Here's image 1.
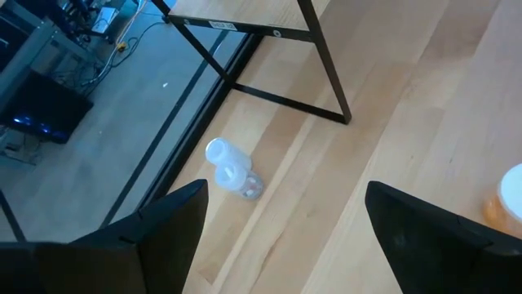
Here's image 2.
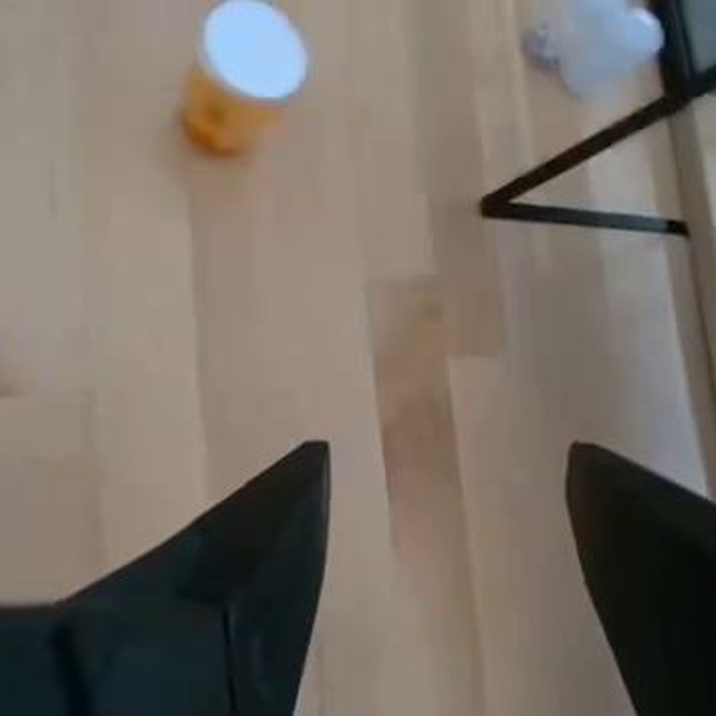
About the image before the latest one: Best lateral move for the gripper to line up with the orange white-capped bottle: right.
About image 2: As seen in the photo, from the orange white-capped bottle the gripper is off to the right.
